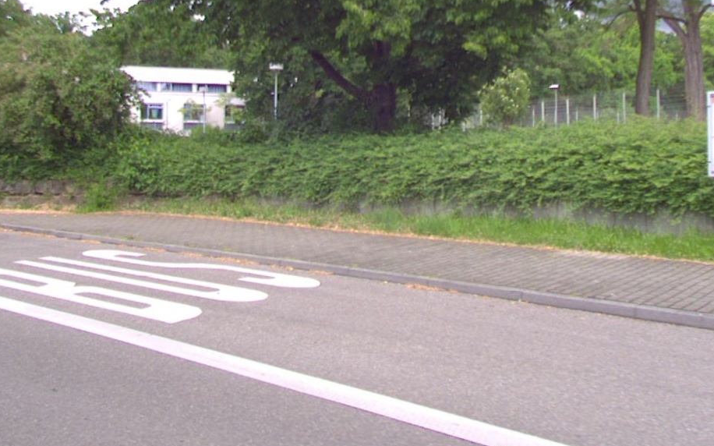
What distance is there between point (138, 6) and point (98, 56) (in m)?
1.54

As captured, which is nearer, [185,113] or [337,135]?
[337,135]

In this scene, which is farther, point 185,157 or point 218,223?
point 185,157

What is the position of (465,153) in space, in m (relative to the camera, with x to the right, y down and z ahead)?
(1.70, -1.07, 12.14)

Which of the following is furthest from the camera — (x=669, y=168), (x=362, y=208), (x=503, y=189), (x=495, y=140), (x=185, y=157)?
(x=185, y=157)

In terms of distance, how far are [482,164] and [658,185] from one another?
2647mm

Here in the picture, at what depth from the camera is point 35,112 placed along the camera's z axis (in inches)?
563

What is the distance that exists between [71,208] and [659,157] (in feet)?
34.7

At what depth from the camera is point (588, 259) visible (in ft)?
28.3

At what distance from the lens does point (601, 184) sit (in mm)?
10458

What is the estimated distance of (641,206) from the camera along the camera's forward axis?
1008cm

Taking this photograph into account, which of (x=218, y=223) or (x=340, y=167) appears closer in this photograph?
(x=218, y=223)

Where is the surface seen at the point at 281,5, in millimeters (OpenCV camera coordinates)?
(-1496, -4159, 14958)

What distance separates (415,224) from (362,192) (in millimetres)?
1934

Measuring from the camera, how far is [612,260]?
8441mm

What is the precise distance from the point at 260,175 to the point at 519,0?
561cm

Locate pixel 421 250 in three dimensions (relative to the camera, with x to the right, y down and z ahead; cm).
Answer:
(76, 31, 941)

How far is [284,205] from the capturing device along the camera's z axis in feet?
46.0

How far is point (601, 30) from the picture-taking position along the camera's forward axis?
31.1 meters

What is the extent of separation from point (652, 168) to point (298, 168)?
20.2 ft

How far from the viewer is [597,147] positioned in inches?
420

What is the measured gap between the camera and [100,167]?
595 inches

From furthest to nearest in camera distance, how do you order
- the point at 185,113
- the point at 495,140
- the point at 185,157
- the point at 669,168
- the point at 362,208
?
the point at 185,113, the point at 185,157, the point at 362,208, the point at 495,140, the point at 669,168
